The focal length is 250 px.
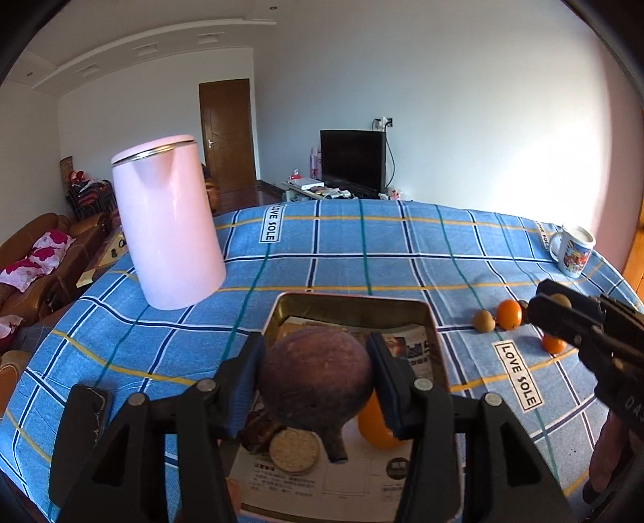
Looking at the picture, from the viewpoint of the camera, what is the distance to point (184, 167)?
236mm

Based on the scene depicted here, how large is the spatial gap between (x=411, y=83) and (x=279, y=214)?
5.010 feet

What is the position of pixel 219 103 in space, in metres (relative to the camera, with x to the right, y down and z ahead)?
(-1.597, -2.878, 3.171)

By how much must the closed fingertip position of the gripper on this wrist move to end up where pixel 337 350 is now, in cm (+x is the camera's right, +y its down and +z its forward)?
(0.9, -0.5, -3.6)

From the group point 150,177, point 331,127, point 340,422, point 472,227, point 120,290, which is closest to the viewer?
point 340,422

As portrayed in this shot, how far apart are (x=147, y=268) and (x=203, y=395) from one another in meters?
0.27

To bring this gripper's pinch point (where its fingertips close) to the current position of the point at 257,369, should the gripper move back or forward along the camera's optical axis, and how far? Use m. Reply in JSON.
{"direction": "back", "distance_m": 0.033}

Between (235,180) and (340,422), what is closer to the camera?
(340,422)

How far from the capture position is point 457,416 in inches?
2.34

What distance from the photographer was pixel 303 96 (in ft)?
7.33

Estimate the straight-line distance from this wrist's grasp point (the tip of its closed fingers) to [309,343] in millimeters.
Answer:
34

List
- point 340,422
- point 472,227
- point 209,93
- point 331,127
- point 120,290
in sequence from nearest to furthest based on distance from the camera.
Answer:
point 340,422
point 120,290
point 472,227
point 331,127
point 209,93

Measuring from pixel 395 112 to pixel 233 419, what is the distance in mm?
1861

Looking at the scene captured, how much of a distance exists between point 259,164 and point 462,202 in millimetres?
3767

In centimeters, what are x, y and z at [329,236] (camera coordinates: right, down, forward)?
(2.4, -6.3, 40.3)

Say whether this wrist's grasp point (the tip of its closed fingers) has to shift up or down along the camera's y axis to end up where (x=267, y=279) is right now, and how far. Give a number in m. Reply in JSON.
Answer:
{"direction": "up", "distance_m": 0.029}

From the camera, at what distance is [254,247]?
1.317 feet

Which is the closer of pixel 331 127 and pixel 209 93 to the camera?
pixel 331 127

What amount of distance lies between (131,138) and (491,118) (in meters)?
4.37

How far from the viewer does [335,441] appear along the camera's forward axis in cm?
7.6

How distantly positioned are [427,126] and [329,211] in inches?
52.63

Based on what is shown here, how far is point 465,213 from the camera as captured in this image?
0.42 metres

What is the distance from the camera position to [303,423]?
82mm

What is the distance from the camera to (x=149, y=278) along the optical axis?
268 mm

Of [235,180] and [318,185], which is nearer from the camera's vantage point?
[318,185]

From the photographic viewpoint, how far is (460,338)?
233mm

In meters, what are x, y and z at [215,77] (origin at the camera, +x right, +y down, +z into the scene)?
(-1.645, -3.291, 2.841)
